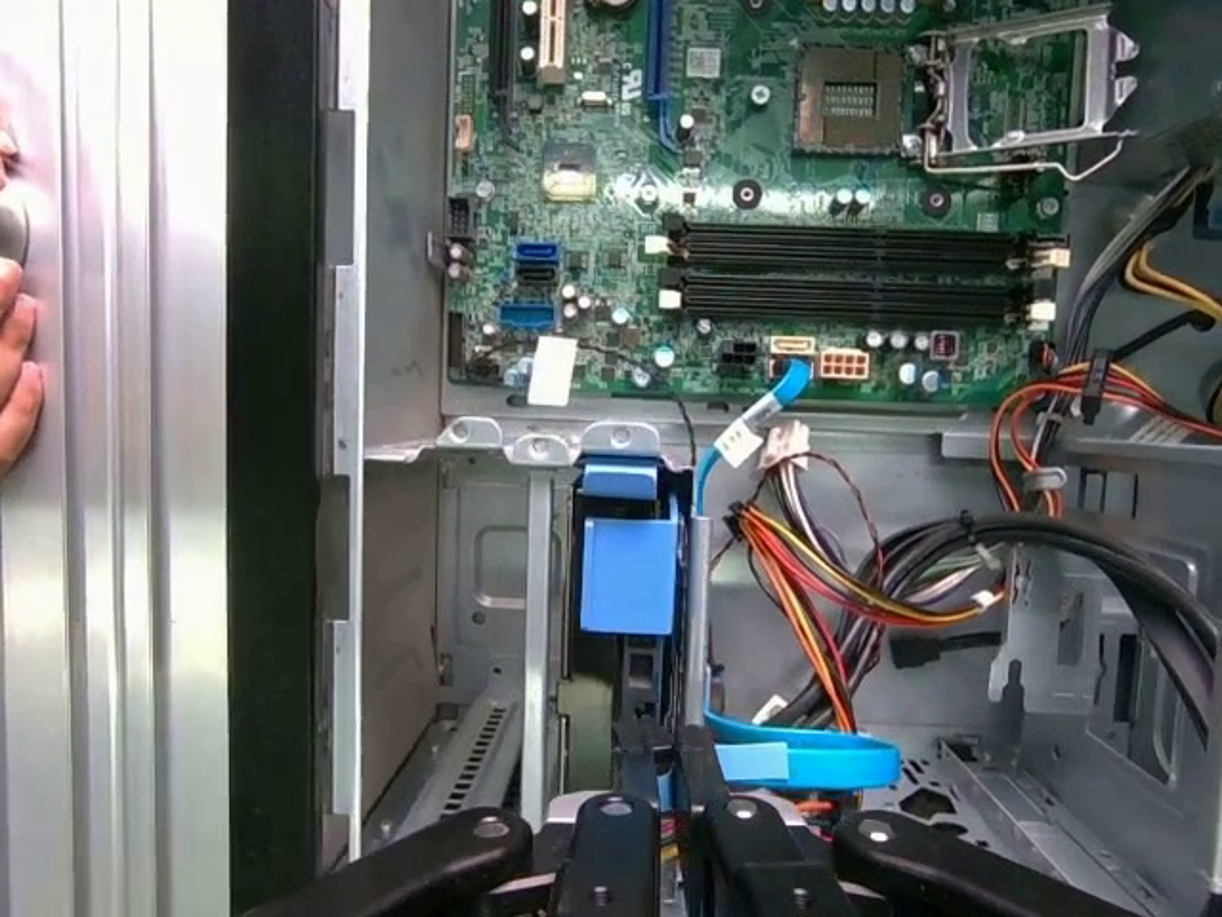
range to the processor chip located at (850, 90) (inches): 11.6
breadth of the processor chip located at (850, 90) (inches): 1.6
